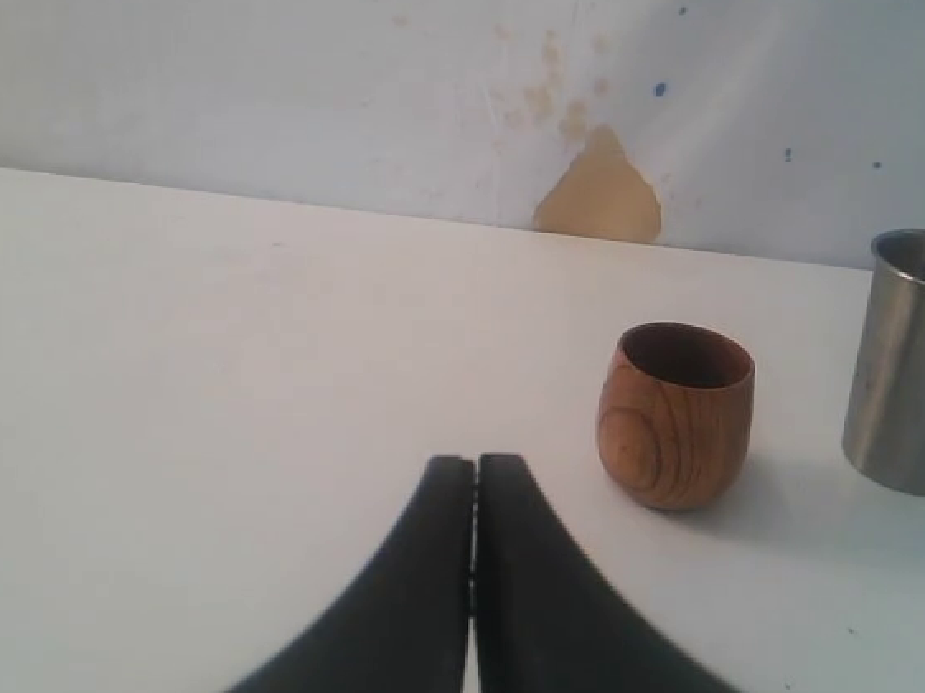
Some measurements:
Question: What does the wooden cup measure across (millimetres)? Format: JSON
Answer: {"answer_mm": 71}

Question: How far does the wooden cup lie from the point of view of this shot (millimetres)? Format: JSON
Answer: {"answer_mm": 424}

